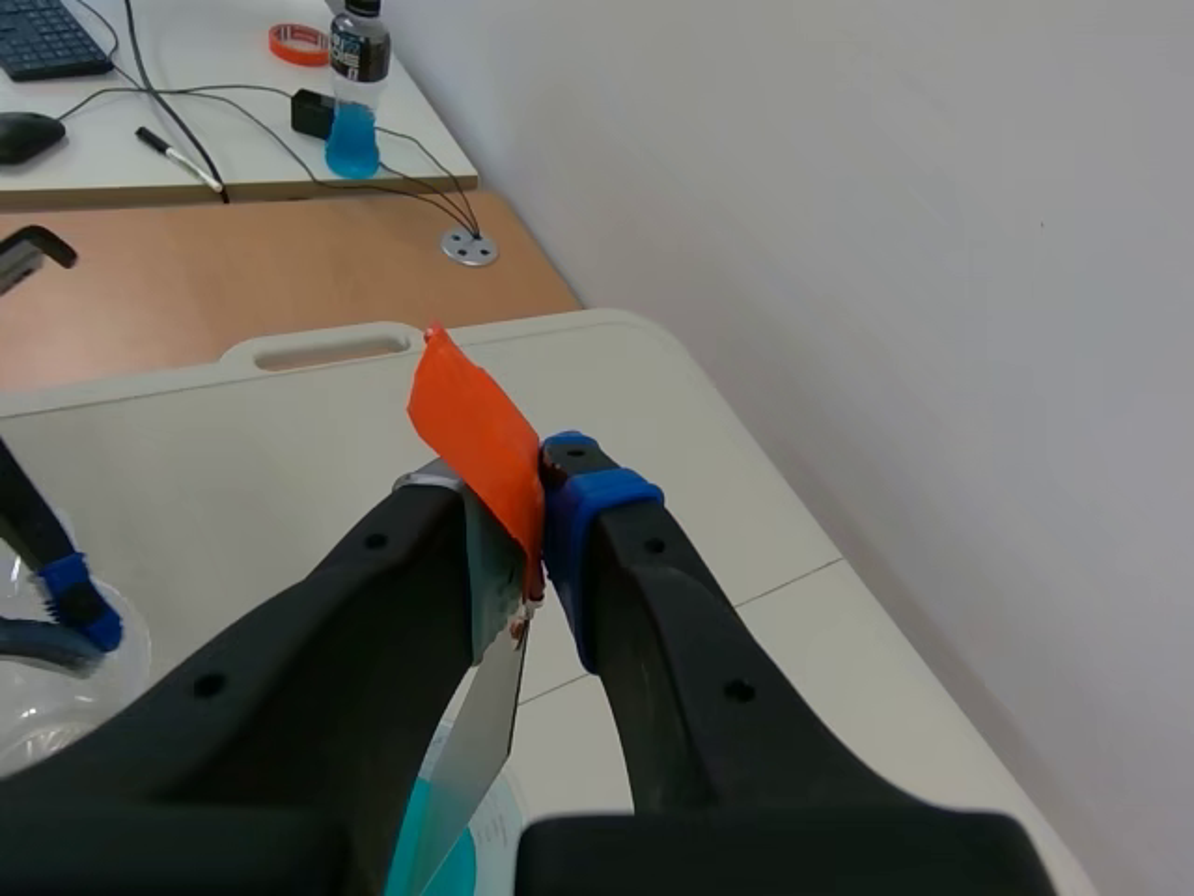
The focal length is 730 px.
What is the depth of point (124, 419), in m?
0.407
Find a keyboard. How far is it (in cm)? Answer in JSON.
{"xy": [47, 45], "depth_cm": 89.7}
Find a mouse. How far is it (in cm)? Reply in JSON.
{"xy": [40, 131], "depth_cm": 79.8}
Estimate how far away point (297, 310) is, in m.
0.791
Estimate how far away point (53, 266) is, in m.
0.722
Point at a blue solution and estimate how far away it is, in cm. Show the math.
Pixel: (355, 157)
Endpoints: (352, 103), (352, 178)
Size in pixels = 178 - 103 = 75 px
Real size ~ 9.0 cm
Depth = focal length * real size / size in pixels = 730 * 9.0 / 75 = 87.6 cm
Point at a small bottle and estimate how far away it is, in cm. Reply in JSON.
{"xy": [359, 28], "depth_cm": 81.5}
